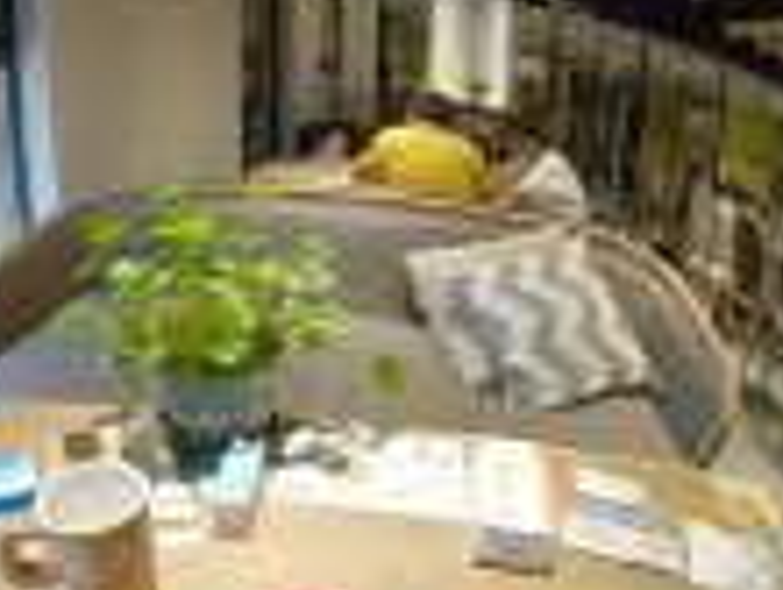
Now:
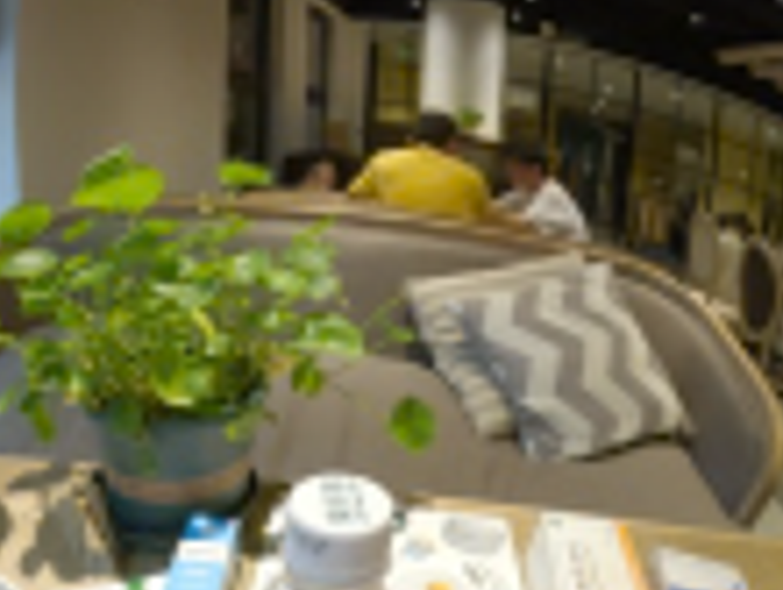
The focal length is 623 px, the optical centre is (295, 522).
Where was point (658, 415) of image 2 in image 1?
[625, 371]
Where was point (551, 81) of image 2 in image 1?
[559, 50]
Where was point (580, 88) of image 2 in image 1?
[588, 57]
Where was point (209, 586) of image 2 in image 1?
[246, 485]
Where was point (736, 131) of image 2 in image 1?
[743, 102]
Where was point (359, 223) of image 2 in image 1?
[363, 204]
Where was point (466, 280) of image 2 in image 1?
[458, 252]
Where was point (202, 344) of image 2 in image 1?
[240, 321]
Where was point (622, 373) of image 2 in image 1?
[593, 334]
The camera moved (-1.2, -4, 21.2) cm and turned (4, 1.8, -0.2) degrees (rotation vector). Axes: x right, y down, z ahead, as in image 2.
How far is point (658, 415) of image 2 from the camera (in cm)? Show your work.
Same point in image 1: (625, 371)
Lens distortion: too large to triangulate
Depth by eye ≈ 108.9 cm
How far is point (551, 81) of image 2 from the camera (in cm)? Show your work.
Same point in image 1: (559, 50)
Lens distortion: too large to triangulate
Depth by eye ≈ 430.9 cm
